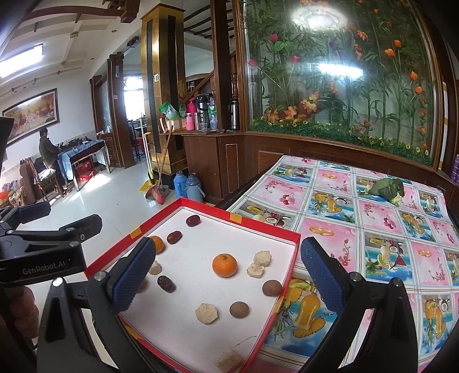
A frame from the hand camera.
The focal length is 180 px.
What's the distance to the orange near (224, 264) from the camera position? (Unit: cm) 22.4
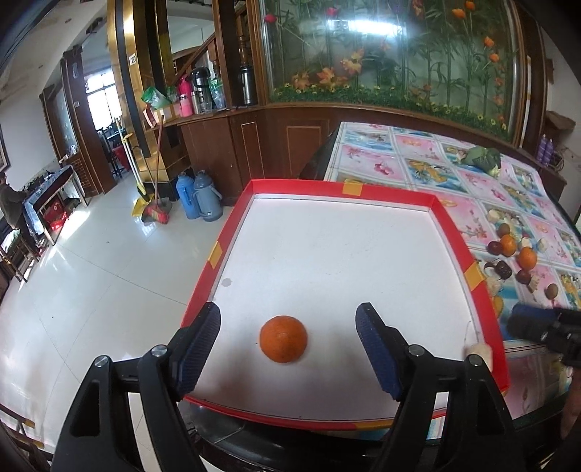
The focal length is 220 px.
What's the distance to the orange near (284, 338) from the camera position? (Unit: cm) 13.4
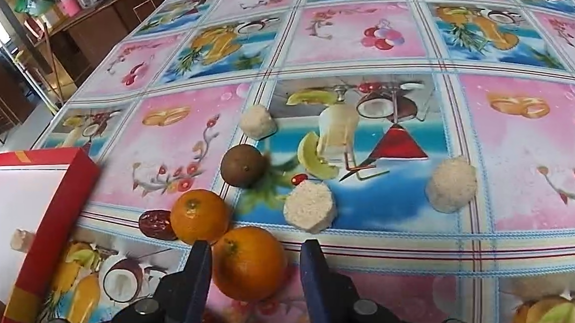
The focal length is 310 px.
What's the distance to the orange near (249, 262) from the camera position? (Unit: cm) 12.3
